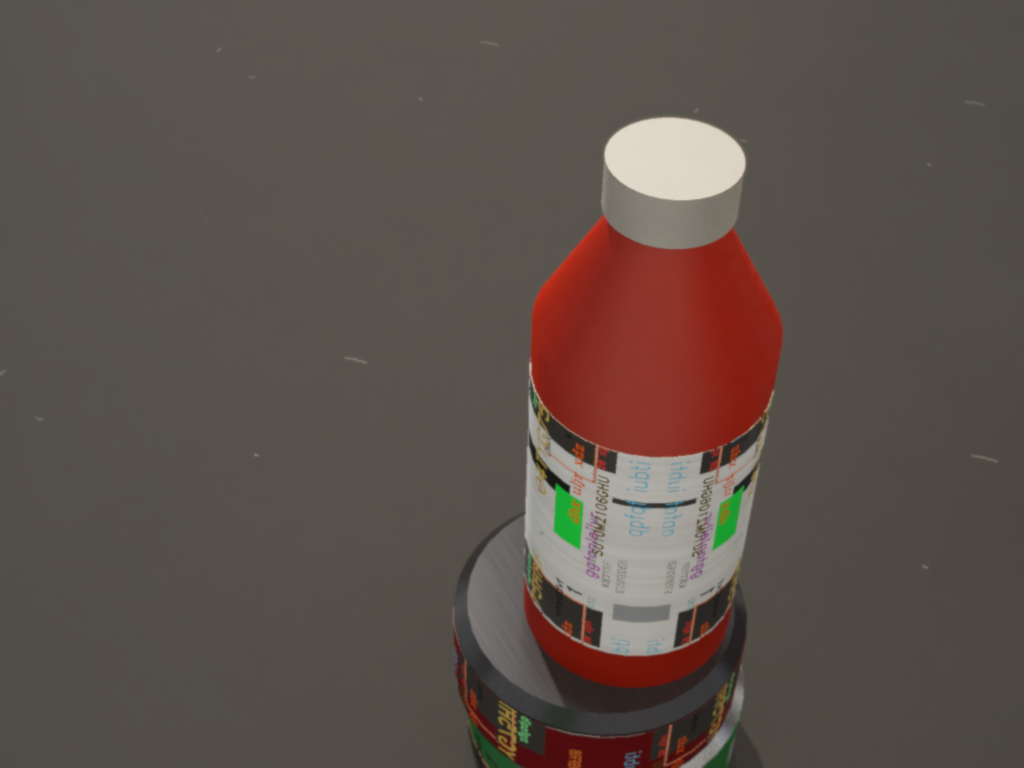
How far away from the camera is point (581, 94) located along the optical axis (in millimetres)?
737

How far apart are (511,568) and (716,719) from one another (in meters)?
0.073

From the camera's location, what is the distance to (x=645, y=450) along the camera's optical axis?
0.334 m

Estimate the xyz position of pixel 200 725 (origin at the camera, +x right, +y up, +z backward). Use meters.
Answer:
(-0.100, -0.110, -0.470)

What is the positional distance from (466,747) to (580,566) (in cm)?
12.2

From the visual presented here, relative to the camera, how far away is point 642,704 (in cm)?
39.6

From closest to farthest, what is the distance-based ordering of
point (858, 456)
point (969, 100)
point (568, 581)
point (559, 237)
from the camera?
1. point (568, 581)
2. point (858, 456)
3. point (559, 237)
4. point (969, 100)

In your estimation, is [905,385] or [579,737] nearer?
[579,737]

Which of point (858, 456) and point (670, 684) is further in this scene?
point (858, 456)

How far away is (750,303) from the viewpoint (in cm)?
32.9

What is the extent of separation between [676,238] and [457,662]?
169mm

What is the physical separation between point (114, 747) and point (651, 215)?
26.8 cm

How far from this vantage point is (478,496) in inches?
21.35

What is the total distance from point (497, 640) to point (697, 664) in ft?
0.183

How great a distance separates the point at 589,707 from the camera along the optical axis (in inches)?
15.56

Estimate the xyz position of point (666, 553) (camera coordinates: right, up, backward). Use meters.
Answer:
(0.038, -0.042, -0.360)

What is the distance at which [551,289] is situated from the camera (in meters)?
0.342

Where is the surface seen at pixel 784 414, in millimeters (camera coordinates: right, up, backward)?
(107, -12, -575)

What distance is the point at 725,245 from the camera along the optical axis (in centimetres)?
32.1

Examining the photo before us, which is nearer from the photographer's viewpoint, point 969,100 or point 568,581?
point 568,581

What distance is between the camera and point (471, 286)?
2.062 ft

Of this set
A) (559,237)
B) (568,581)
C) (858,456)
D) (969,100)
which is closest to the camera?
(568,581)

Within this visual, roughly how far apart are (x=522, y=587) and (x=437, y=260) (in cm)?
24.7
